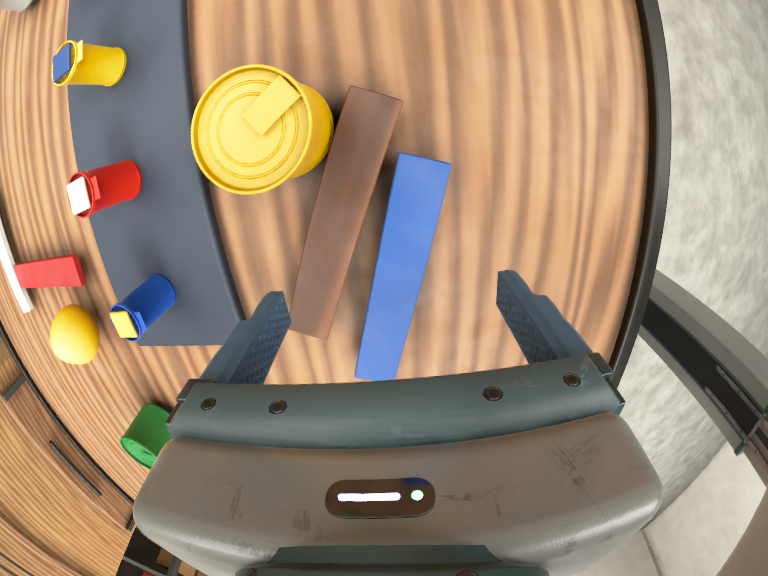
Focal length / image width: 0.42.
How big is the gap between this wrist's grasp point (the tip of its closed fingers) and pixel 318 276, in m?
0.056

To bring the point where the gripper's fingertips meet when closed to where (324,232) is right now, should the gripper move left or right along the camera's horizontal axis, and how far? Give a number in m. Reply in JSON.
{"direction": "left", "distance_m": 0.038}

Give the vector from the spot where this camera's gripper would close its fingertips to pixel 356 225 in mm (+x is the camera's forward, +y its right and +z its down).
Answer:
(17, -19, -41)

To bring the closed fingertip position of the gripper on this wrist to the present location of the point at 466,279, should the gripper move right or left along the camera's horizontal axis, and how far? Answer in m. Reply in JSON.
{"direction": "right", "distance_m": 0.054}

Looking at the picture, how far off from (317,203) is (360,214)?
25 mm

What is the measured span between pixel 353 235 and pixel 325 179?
36 mm

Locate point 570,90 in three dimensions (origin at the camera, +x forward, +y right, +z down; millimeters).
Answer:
(156, 121, -128)

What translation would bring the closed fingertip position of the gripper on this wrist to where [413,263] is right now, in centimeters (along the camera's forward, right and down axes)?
(2.7, 1.4, -2.0)

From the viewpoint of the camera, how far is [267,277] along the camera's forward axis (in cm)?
21.8

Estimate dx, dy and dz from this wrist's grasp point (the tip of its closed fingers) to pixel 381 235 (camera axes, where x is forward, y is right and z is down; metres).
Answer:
(0.023, -0.005, -0.036)

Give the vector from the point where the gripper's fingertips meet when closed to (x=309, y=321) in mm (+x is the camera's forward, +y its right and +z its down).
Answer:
(47, -53, 17)

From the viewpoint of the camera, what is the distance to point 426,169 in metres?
0.166

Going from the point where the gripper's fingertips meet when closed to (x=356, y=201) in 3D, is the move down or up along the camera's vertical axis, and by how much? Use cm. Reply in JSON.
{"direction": "up", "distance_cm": 5.3}

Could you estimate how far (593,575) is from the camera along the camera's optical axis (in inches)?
115.31

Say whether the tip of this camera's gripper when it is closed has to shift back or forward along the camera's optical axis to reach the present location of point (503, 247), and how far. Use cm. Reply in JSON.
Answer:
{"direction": "forward", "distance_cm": 4.3}

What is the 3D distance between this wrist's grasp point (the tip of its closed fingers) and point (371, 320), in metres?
0.050

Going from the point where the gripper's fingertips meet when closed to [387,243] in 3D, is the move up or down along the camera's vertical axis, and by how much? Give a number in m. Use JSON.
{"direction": "up", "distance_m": 0.031}

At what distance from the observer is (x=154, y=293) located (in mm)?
188

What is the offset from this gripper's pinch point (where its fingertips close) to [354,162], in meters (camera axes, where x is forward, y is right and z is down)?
(0.001, -0.019, -0.073)

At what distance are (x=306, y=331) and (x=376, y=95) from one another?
15.5cm
